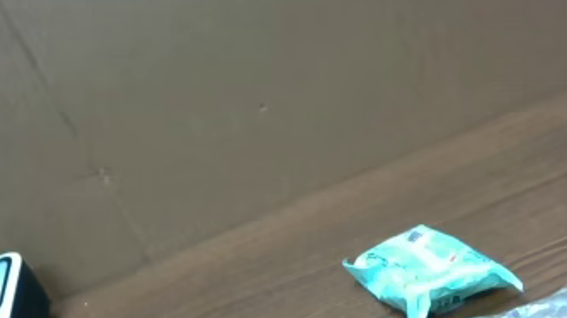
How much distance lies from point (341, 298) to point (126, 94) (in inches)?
12.61

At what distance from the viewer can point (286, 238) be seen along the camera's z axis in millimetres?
564

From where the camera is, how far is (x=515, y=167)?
51.5cm

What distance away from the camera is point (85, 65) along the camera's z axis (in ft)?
1.90

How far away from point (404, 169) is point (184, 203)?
251 mm

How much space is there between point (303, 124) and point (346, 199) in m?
0.10

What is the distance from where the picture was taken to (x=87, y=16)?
0.56 meters

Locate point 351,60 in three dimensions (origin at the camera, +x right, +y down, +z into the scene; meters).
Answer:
(0.072, -0.105, 0.603)

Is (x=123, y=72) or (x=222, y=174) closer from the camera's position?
(x=123, y=72)

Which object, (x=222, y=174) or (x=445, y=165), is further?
(x=222, y=174)

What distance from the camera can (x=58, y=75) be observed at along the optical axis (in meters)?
0.58

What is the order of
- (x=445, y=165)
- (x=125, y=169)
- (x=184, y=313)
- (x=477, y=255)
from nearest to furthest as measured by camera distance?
(x=477, y=255)
(x=184, y=313)
(x=445, y=165)
(x=125, y=169)

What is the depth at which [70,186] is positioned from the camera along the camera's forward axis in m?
0.62

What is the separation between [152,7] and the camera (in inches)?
22.31

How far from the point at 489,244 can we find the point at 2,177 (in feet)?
1.67

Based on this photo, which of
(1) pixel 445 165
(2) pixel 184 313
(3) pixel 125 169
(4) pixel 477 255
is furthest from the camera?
(3) pixel 125 169

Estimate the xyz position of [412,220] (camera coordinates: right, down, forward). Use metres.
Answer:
(0.117, 0.056, 0.503)

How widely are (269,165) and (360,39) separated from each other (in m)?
0.17

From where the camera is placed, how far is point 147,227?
644mm

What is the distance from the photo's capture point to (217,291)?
520 mm

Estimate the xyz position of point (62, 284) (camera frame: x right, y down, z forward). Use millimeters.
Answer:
(-271, 154, 657)

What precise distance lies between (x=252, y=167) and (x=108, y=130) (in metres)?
0.17

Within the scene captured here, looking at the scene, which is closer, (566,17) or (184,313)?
(184,313)
